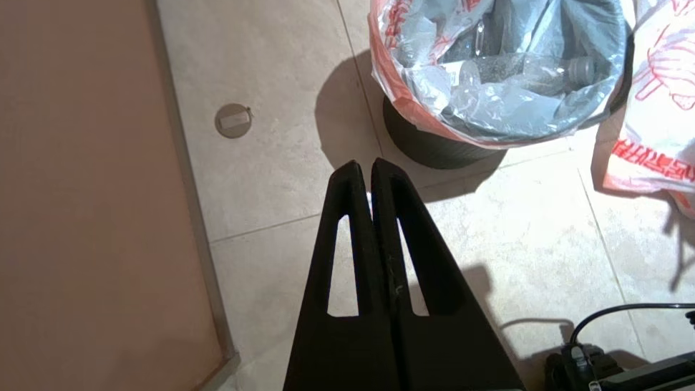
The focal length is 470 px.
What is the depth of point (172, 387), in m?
0.439
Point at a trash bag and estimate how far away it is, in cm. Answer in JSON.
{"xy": [498, 26], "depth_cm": 57.9}
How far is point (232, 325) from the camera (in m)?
0.704
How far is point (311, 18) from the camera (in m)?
0.845
